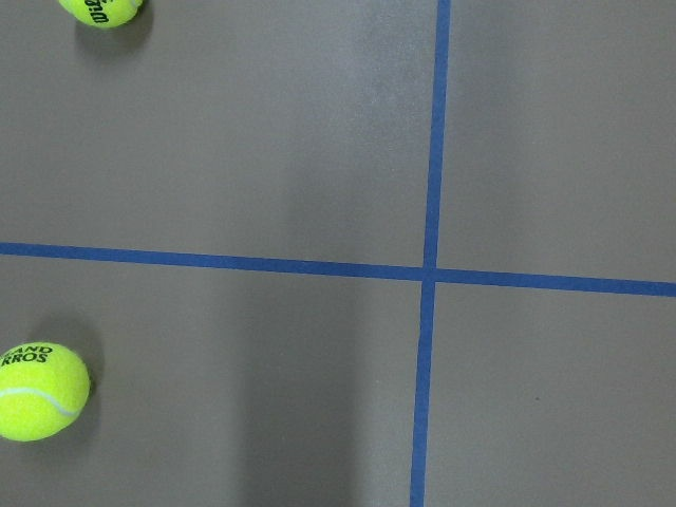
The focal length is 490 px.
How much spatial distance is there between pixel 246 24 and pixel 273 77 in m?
0.051

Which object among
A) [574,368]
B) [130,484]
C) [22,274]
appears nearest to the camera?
[574,368]

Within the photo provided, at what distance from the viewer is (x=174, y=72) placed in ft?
1.318

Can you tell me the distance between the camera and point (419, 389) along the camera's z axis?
36.0cm

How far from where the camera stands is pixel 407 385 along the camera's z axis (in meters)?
0.361

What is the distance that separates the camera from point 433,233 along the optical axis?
0.369 m

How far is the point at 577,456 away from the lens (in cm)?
34.5

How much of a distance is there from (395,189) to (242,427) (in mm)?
216

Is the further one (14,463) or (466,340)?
(14,463)

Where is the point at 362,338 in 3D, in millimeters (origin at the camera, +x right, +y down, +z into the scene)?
(19, 65, 367)

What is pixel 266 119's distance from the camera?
390 mm

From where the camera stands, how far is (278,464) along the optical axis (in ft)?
1.196

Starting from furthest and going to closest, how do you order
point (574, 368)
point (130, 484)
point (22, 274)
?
point (22, 274) → point (130, 484) → point (574, 368)

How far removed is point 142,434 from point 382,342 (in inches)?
7.86

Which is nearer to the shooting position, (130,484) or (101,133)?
(130,484)

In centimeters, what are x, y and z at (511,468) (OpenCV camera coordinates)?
(12.4, 15.5, 34.8)

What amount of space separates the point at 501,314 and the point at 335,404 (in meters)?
0.140

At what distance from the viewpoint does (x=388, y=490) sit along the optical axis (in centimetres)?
35.5

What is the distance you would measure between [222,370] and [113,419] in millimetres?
95

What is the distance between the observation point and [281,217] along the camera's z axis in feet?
1.252

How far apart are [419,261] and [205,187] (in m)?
0.179

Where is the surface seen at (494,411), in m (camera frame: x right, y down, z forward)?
(0.114, 0.116, 0.353)
